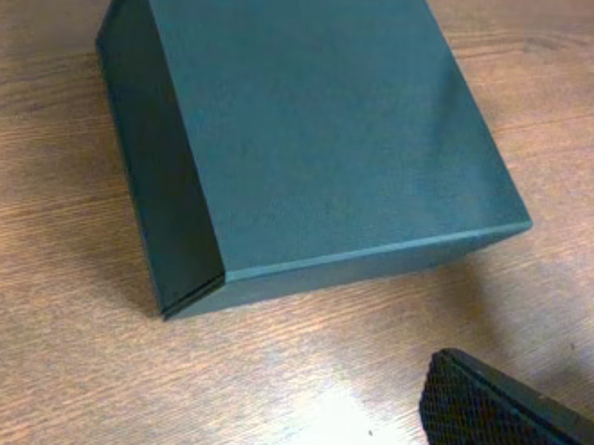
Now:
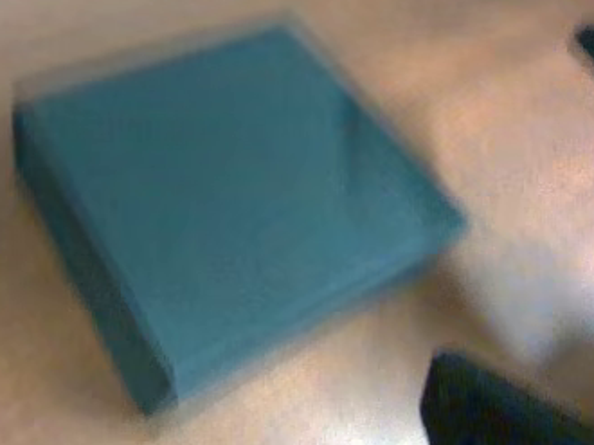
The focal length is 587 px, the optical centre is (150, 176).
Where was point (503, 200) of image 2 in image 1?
[545, 225]
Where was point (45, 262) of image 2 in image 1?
[103, 144]
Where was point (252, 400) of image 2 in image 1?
[266, 333]
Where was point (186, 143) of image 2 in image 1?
[285, 66]
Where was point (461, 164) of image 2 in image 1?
[516, 179]
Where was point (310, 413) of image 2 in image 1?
[315, 361]
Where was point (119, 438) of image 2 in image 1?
[135, 329]
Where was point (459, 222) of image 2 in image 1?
[521, 226]
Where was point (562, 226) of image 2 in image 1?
[593, 266]
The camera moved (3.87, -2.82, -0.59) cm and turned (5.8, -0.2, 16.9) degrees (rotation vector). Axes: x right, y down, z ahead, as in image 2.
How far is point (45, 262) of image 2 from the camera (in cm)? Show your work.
Same point in image 1: (103, 144)
Lens distortion: small
Corrected for the turn = (103, 144) rotated by (-5.8, 0.2, -16.9) degrees = (106, 217)
Disparity in x = 106 - 45 = 61 px
Pixels from centre = 106 - 150 = -44 px
Depth = (focal length · move right - pixels from centre · move ahead) / disparity = (587 · 3.87 - (-44) · (-0.59)) / 61 = (2271.69 - 25.96) / 61 = 2245.73 / 61 = 36.8 cm
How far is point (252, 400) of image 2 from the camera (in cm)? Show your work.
Same point in image 1: (266, 333)
Lens distortion: small
Corrected for the turn = (266, 333) rotated by (-5.8, 0.2, -16.9) degrees = (322, 355)
Disparity in x = 322 - 252 = 70 px
Pixels from centre = 322 - 150 = 172 px
Depth = (focal length · move right - pixels from centre · move ahead) / disparity = (587 · 3.87 - 172 · (-0.59)) / 70 = (2271.69 - (-101.48)) / 70 = 2373.17 / 70 = 33.9 cm
